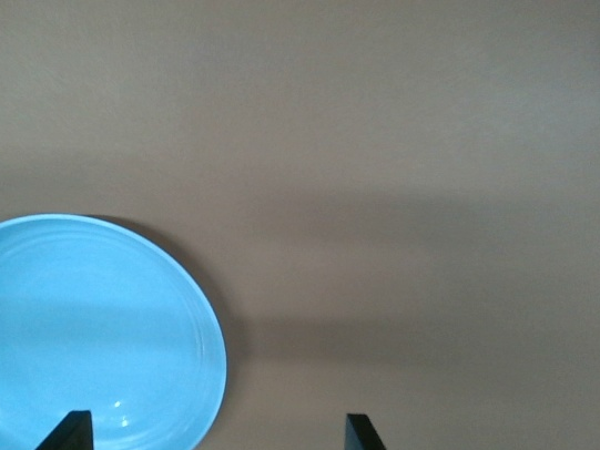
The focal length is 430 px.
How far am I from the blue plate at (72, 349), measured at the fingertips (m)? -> 0.17
